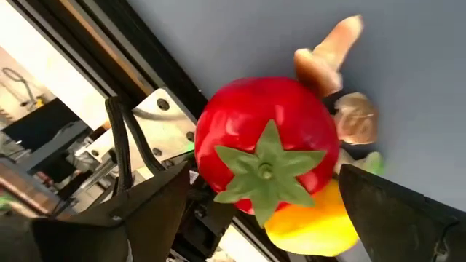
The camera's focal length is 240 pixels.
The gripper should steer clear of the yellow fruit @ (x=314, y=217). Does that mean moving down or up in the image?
Up
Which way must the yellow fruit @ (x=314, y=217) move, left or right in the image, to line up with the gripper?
Left
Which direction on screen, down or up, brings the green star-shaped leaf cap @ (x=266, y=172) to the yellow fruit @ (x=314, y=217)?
Down
